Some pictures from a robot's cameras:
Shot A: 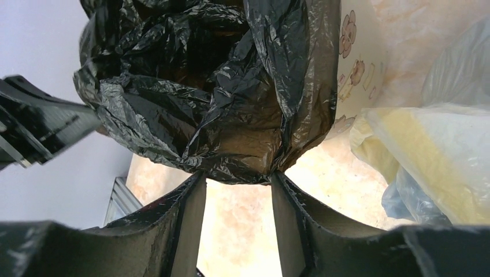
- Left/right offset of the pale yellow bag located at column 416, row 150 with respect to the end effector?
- right: 7.2 cm
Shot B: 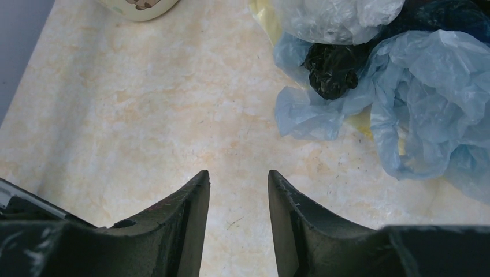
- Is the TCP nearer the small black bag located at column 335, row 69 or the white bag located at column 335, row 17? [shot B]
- the small black bag
